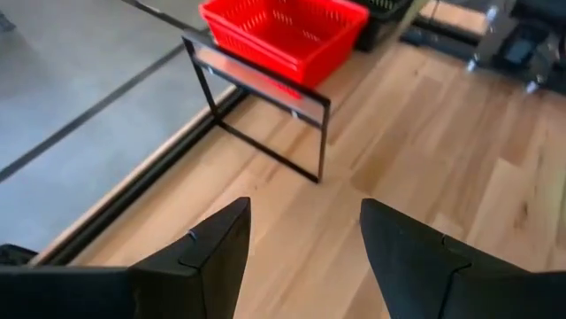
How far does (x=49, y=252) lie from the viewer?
1.209ft

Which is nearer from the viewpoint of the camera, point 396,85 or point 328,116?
point 328,116

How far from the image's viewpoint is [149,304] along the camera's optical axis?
0.039m

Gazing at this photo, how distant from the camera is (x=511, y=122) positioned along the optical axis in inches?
19.27

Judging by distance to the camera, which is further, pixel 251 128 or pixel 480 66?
pixel 480 66

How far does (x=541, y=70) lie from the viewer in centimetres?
51.3

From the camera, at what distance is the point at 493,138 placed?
47.3 cm

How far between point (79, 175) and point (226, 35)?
1598mm

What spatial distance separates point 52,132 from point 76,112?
17.5 cm

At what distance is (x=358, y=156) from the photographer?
459mm

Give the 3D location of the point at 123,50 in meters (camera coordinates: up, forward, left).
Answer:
(0.833, 2.114, 1.205)

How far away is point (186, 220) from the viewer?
0.406m

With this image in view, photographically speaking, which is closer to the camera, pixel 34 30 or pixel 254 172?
pixel 254 172

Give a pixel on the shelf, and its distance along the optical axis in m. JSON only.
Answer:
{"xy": [266, 81], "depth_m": 0.334}

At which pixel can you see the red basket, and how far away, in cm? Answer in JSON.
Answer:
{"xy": [283, 31], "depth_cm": 39.5}

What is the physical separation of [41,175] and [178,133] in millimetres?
1544

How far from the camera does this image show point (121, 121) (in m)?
1.724

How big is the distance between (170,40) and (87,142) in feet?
3.319

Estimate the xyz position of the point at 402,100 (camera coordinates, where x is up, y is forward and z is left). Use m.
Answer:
(0.113, 0.525, -0.217)
